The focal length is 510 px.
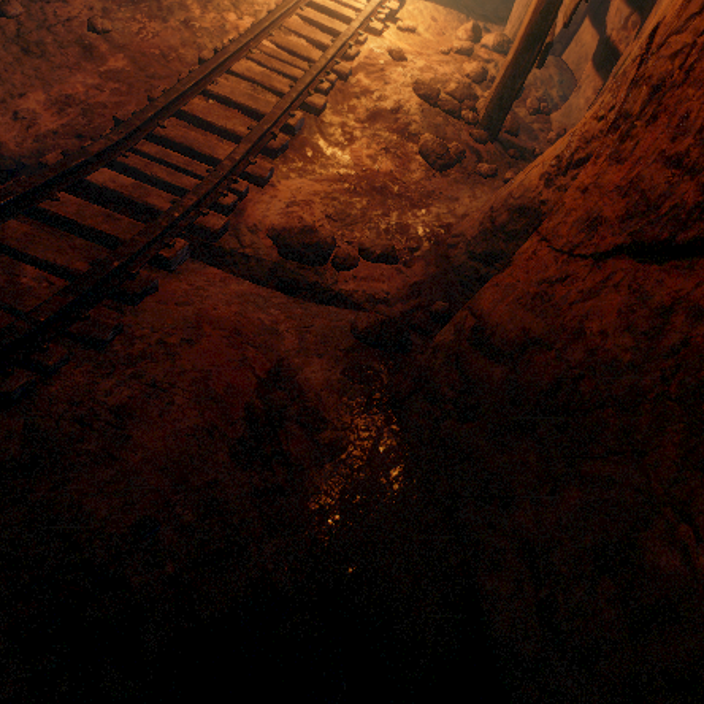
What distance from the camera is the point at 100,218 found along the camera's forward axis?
3118 millimetres

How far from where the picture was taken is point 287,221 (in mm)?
3765

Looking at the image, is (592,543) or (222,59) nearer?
(592,543)

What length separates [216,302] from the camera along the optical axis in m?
2.97

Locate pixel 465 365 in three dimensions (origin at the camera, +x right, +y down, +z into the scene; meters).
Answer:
(0.51, 0.06, 2.21)

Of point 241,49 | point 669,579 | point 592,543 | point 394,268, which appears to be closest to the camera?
point 669,579

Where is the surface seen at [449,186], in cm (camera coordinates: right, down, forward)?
(91, -153, 452)

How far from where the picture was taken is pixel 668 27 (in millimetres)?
1847

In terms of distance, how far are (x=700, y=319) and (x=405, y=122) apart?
408cm

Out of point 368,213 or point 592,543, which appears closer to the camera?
point 592,543

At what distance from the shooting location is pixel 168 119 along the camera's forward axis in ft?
13.4

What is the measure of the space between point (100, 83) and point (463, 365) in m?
3.90

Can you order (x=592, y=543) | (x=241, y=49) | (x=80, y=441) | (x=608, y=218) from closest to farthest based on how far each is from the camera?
(x=592, y=543)
(x=608, y=218)
(x=80, y=441)
(x=241, y=49)

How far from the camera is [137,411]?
227 centimetres

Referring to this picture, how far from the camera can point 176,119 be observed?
411 centimetres

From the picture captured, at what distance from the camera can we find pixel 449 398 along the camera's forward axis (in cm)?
223

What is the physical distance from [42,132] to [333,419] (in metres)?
3.08

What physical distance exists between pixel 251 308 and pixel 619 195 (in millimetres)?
2043

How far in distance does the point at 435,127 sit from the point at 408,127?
0.29m

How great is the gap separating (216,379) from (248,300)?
0.79m

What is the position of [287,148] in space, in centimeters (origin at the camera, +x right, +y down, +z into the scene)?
(-53, -172, 425)

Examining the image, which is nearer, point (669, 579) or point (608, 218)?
point (669, 579)

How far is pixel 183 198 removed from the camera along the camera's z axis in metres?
3.31
